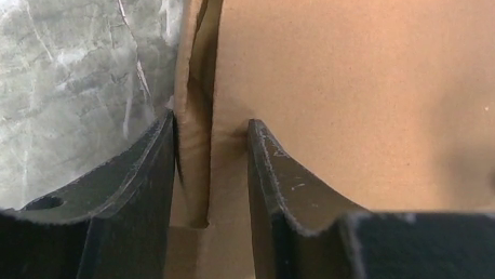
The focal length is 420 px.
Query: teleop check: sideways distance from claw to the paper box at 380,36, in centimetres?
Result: right: 6.9 cm
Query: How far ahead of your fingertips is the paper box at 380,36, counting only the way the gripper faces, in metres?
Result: 0.046 m
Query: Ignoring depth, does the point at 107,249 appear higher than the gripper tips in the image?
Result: no
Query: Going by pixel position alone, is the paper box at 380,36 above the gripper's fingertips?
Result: yes
